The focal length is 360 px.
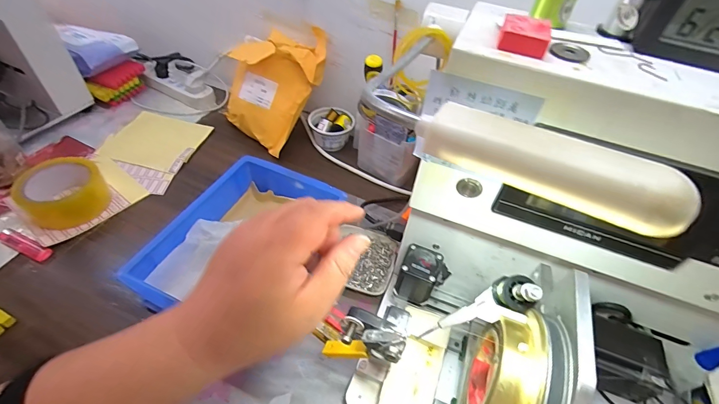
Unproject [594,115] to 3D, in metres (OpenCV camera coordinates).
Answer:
(0.146, -0.054, 0.222)

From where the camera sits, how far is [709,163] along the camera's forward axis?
0.21 metres

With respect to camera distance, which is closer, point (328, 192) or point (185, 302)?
point (185, 302)

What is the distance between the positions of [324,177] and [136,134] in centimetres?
36.7

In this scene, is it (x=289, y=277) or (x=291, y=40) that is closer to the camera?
(x=289, y=277)

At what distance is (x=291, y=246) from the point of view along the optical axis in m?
0.20

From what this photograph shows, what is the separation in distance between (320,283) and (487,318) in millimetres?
154

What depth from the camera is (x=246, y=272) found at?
0.636ft

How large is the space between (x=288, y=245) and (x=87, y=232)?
498mm

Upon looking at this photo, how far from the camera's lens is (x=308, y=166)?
643mm

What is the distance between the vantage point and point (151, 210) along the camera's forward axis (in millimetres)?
574

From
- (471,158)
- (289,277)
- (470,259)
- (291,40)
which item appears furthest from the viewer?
(291,40)

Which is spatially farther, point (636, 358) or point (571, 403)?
point (636, 358)

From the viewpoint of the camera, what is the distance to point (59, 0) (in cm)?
68.3

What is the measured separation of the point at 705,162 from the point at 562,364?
15.0 cm

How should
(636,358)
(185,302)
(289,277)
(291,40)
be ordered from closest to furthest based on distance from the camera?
(289,277) → (185,302) → (636,358) → (291,40)

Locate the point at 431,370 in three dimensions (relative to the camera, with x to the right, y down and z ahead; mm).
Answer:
(82, 192, 403)

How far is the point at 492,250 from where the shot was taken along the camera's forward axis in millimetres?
387

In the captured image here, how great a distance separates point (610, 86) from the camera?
209 mm

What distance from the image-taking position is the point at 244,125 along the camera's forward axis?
2.223 ft

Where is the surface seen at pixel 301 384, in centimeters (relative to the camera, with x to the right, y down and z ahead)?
(-6.6, 20.7, 40.4)

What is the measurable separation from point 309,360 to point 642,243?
349mm

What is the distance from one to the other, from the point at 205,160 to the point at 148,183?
0.332 feet
